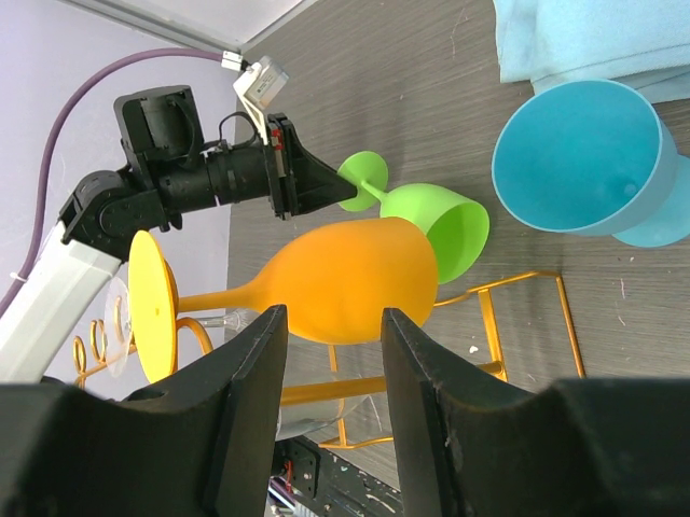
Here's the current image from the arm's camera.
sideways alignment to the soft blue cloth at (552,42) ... Right: 177 mm.
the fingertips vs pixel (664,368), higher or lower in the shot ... Higher.
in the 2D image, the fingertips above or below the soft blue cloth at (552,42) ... Below.
